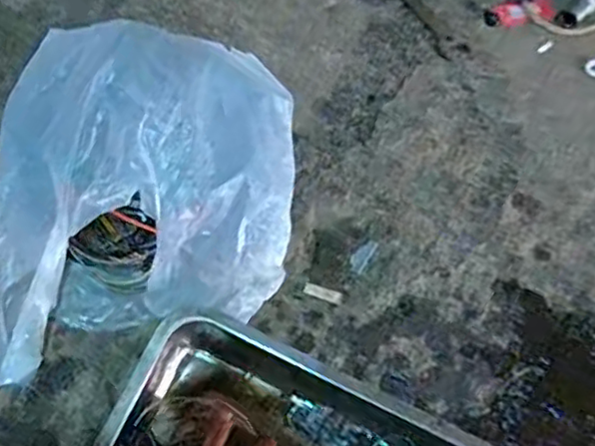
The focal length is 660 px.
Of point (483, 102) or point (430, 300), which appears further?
point (483, 102)

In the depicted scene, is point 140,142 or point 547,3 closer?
point 140,142

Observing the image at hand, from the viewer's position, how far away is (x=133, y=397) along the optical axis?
0.507 m

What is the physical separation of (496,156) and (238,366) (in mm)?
322

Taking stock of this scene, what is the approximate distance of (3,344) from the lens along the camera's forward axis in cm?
51.8

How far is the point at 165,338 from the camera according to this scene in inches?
20.88

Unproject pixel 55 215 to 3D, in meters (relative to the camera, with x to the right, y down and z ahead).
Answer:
(-0.202, -0.007, 0.522)

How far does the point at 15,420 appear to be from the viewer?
528 millimetres

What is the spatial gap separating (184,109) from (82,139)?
90 millimetres

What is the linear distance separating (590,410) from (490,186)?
211 mm

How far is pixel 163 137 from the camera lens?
20.79 inches

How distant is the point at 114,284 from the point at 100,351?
6.1 centimetres

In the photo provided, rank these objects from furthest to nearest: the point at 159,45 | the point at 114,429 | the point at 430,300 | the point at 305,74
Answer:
the point at 305,74 → the point at 430,300 → the point at 159,45 → the point at 114,429

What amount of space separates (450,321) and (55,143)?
1.246 feet

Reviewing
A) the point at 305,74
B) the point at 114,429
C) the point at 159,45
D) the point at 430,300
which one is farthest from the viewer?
the point at 305,74

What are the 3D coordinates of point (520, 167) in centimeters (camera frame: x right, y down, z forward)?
(20.1, -5.2, 68.6)

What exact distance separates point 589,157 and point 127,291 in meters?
0.454

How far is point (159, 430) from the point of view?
527mm

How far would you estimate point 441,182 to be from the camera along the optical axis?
67.0 cm

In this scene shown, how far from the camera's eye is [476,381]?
1.998 ft

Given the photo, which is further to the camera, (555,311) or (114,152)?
(555,311)

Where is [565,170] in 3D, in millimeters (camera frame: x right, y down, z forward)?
(242, -49, 691)

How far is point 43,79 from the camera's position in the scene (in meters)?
0.573
